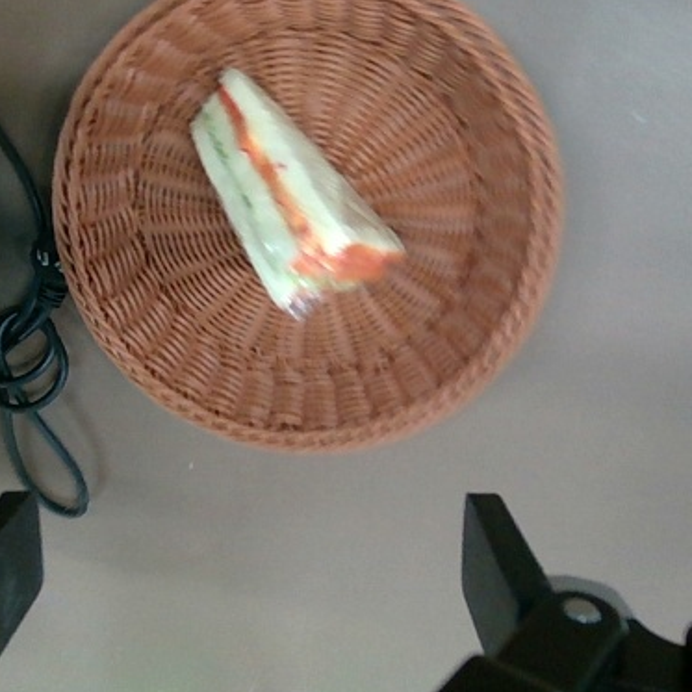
1. Where's the sandwich relative to you, gripper frame, all three ways, in cm?
0.4 cm right, then 4.9 cm up, then 20.2 cm forward.
2. distance gripper fingertips→the basket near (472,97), in cm?
30.9 cm.
